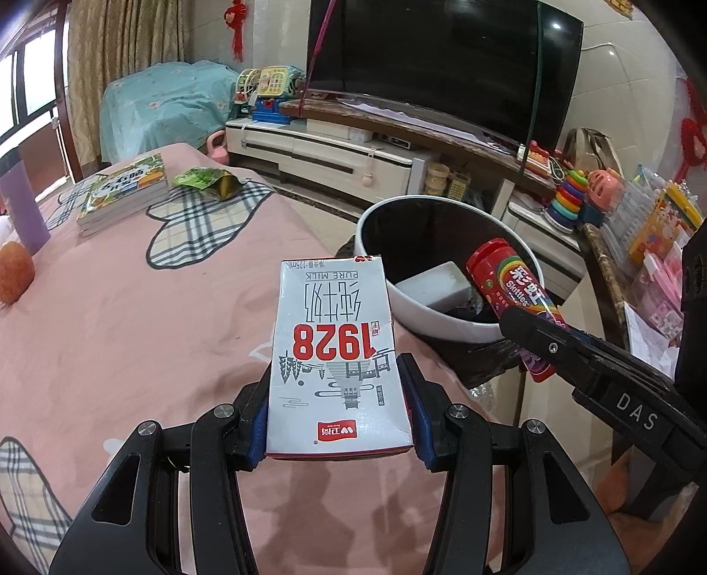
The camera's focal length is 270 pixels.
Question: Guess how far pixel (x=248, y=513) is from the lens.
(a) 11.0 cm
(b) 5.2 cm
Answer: a

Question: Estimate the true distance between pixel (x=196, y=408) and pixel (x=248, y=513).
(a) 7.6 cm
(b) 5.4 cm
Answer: a

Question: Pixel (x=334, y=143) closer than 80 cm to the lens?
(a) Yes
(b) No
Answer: b

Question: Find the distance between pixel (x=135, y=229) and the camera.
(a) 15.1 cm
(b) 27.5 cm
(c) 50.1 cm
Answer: b

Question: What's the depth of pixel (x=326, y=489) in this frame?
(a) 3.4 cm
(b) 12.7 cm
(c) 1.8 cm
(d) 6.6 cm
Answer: b

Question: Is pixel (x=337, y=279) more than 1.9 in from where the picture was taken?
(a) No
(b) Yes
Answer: b

